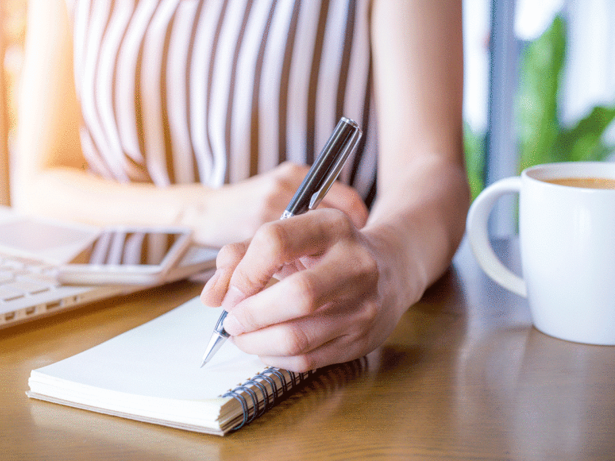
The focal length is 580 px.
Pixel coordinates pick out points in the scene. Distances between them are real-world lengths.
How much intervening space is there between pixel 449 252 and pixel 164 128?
0.64 metres

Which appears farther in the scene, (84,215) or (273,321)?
(84,215)

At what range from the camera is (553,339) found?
1.65 ft

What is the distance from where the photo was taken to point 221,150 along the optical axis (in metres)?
1.05

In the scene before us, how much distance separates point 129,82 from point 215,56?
17cm

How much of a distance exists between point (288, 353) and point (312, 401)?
0.04m

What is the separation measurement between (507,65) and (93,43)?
1865 millimetres

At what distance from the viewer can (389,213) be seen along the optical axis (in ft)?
1.94

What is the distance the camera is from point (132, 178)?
1120 mm

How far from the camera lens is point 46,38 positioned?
111 centimetres

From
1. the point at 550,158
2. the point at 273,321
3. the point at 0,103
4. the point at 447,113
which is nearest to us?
the point at 273,321

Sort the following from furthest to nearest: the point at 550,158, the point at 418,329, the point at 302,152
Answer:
1. the point at 550,158
2. the point at 302,152
3. the point at 418,329

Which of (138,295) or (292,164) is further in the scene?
(292,164)

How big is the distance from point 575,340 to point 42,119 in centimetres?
100

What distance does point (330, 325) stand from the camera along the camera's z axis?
39cm

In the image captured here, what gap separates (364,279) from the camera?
1.33ft

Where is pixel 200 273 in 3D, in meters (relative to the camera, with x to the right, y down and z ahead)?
(-0.12, 0.05, 0.68)

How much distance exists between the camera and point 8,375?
0.43 metres

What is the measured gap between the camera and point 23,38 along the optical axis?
2025 millimetres

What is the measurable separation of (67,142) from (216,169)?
32 cm

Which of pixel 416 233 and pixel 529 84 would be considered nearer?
pixel 416 233

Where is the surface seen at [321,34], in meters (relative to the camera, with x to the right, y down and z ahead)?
(0.02, -0.33, 0.98)

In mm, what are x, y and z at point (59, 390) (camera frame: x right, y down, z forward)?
(-164, 106, 383)
